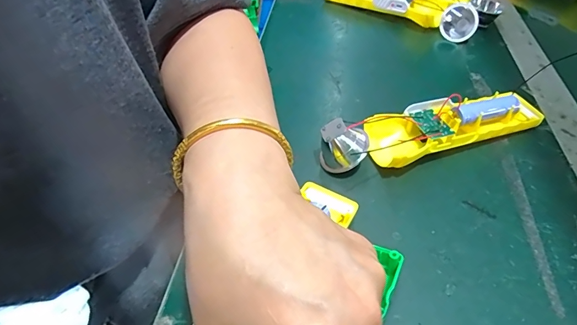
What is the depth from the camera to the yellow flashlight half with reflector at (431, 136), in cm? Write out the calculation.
Edge pixels: (319, 157), (541, 112)
Actual size parallel to the image plane ≈ 19.5 cm
Apparent size = √((541 - 319)² + (157 - 112)²) = 227 px
Focal length ≈ 390 px
Distance from the camera = focal length · actual size / apparent size = 390 · 19.5 / 227 = 33.5 cm
